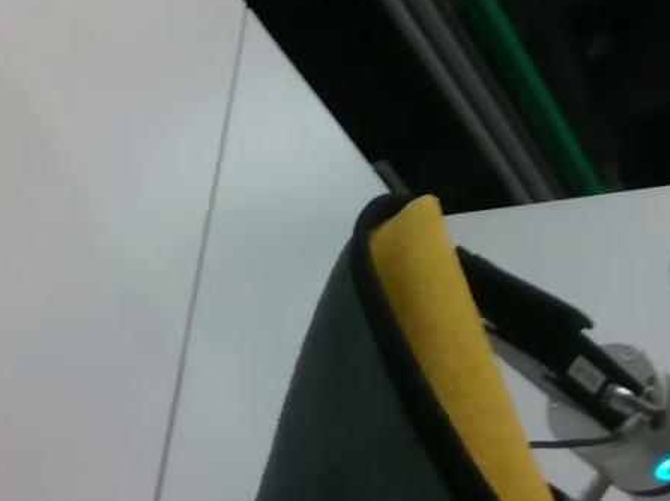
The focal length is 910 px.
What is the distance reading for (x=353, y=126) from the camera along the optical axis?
2617 millimetres

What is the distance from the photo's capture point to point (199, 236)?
2.460 ft

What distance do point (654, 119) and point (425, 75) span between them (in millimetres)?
894

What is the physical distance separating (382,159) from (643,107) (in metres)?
0.813

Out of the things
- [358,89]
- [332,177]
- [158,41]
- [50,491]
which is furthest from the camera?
[358,89]

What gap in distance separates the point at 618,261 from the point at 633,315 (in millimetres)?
81

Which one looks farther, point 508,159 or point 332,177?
point 508,159

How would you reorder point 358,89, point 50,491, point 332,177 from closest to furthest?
point 50,491 < point 332,177 < point 358,89

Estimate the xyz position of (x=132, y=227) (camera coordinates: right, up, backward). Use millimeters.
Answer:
(-151, 17, -678)

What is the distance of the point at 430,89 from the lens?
2.435m

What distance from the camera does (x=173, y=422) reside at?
2.163 feet

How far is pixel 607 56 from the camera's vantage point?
270.6 centimetres

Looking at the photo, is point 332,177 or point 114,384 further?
point 332,177

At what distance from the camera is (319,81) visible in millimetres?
2492

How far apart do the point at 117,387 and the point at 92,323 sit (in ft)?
0.156

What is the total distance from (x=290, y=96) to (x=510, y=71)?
59.60 inches

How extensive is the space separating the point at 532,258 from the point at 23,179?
67.2 centimetres

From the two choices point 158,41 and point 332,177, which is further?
point 332,177

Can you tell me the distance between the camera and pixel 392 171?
8.967 ft

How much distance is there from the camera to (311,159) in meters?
0.972

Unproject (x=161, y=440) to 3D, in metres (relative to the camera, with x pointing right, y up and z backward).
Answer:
(-0.124, -0.136, -0.644)

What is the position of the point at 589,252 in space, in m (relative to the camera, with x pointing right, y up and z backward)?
(0.295, -0.003, -1.082)

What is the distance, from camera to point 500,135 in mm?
2442
